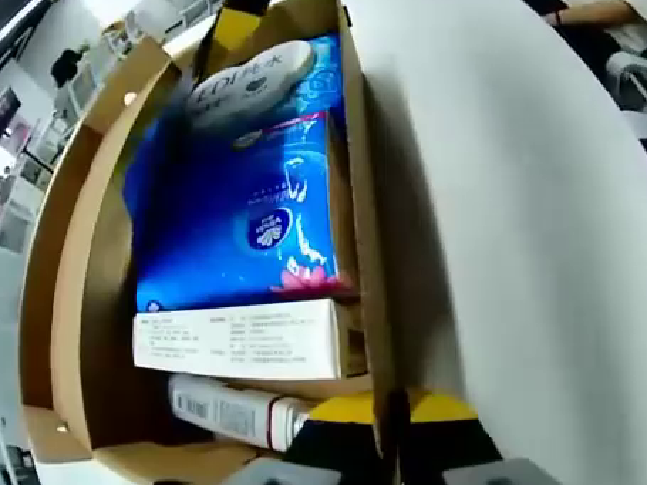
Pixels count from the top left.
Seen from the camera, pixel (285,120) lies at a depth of 16.9 centimeters.
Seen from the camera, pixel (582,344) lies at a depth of 10.8 centimeters.
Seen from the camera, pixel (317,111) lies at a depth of 16.1 centimeters.
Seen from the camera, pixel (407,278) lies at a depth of 15.7 centimeters.
